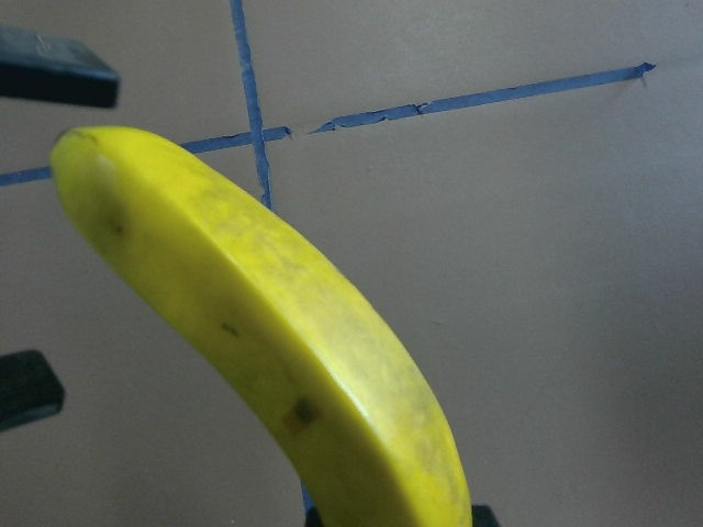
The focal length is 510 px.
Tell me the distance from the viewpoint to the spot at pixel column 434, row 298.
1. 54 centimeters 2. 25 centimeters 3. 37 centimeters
3. 37 centimeters
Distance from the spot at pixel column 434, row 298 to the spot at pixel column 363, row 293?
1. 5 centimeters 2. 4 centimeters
1. 5 centimeters
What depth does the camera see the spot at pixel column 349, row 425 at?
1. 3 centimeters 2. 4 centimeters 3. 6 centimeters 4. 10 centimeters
4. 10 centimeters
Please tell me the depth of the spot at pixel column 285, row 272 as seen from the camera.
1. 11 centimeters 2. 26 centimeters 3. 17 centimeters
1. 11 centimeters
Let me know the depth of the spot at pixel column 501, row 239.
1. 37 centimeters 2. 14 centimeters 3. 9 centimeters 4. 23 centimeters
1. 37 centimeters
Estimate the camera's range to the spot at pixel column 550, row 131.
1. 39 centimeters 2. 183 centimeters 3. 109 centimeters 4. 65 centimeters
1. 39 centimeters
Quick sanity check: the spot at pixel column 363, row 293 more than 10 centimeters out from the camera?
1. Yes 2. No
1. Yes
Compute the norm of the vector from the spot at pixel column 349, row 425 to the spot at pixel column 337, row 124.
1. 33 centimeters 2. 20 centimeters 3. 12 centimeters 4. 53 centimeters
1. 33 centimeters
